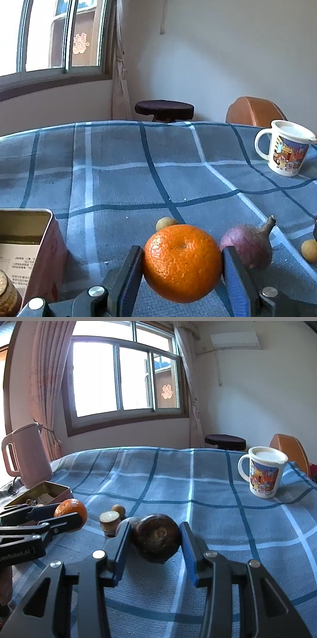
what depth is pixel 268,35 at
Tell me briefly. Somewhere near 75.7 inches.
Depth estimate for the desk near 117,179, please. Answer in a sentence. The desk near 117,179 sits about 12.3 inches away.
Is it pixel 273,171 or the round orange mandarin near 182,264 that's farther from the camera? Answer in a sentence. That's pixel 273,171.
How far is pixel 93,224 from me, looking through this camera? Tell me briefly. 8.6 inches from the camera.
